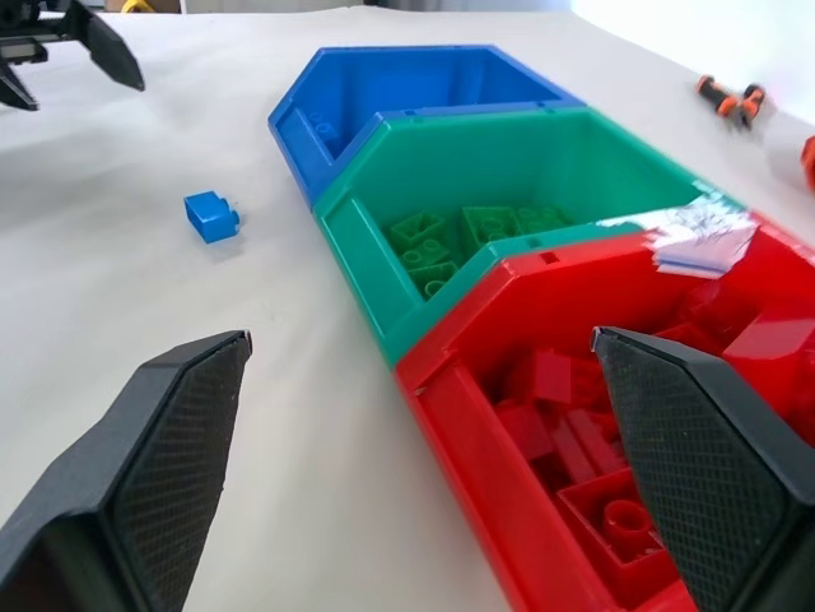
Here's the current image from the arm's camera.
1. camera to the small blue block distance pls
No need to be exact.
30 cm.
